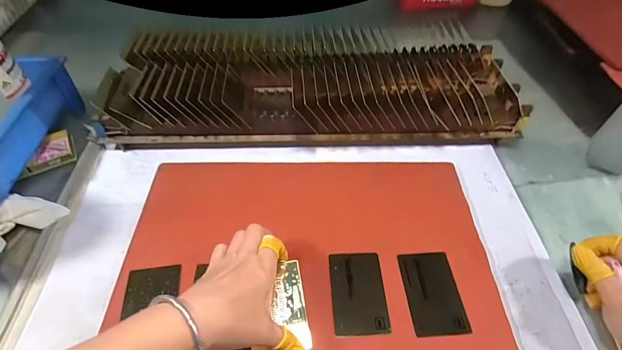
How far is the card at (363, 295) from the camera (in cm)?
35.6
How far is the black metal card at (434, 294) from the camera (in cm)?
35.7
